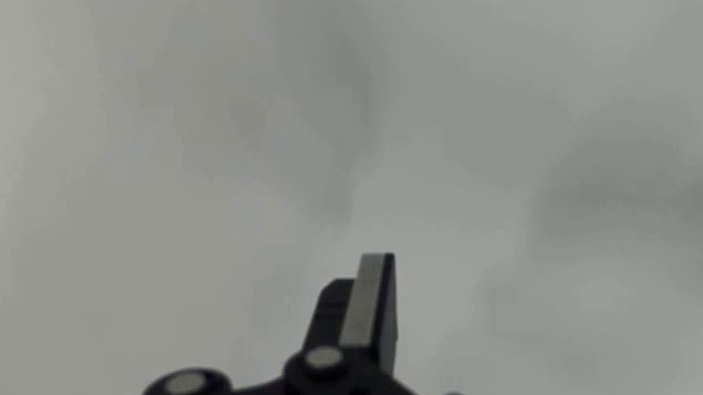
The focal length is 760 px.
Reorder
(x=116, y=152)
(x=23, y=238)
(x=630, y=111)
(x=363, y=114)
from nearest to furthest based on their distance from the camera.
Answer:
1. (x=630, y=111)
2. (x=363, y=114)
3. (x=116, y=152)
4. (x=23, y=238)

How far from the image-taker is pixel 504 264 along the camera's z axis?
0.563 ft

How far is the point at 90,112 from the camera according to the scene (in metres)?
0.193

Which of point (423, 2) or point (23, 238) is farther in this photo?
point (23, 238)

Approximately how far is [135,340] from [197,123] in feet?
0.231

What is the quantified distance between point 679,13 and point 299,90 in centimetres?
8.2

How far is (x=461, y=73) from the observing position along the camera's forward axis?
157 millimetres

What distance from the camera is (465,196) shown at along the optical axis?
168 mm

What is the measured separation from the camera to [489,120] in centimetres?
15.9

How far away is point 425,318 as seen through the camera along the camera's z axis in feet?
0.605

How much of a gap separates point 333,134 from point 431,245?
3.4 centimetres

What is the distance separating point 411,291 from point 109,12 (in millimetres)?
95

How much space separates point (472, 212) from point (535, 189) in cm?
1.6

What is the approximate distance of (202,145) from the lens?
0.186 meters

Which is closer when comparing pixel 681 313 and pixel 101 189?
pixel 681 313

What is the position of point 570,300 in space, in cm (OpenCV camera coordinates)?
(5.0, 2.4, 16.9)

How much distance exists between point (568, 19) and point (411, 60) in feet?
0.111

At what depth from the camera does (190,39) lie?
6.92 inches

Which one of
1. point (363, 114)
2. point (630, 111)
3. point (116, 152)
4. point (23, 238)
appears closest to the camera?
point (630, 111)

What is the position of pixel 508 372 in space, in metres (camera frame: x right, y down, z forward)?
(0.039, 0.043, 0.183)

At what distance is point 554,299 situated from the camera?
17.1 centimetres

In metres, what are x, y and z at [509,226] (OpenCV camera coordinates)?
(0.036, 0.006, 0.167)
